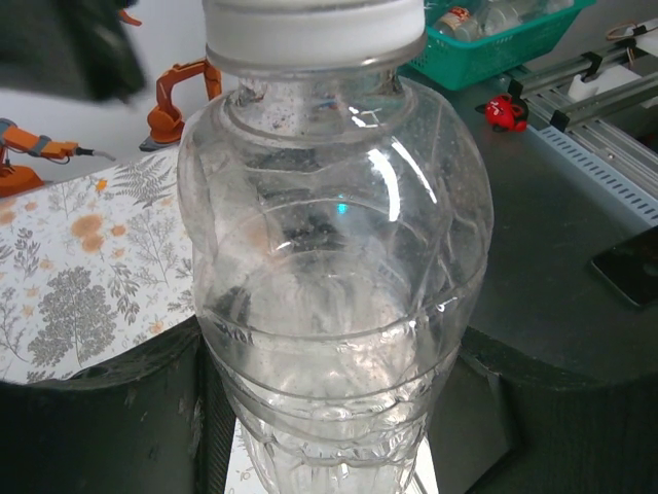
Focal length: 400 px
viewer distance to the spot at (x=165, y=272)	54.6 centimetres
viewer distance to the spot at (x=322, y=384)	6.9 centimetres
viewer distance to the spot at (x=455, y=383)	9.4 centimetres
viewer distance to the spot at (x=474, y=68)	71.7 centimetres
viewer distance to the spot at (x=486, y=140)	66.2 centimetres
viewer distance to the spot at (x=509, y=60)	75.5 centimetres
